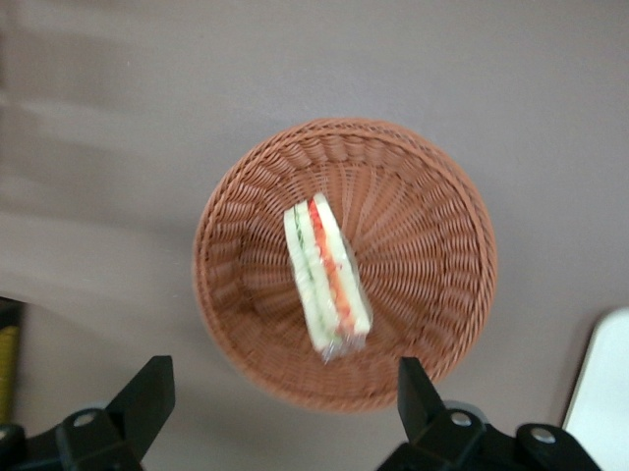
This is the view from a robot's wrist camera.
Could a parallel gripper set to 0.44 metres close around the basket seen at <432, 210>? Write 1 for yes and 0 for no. 1
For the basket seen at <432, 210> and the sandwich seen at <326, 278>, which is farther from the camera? basket
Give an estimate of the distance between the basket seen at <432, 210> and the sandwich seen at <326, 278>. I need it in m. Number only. 0.146
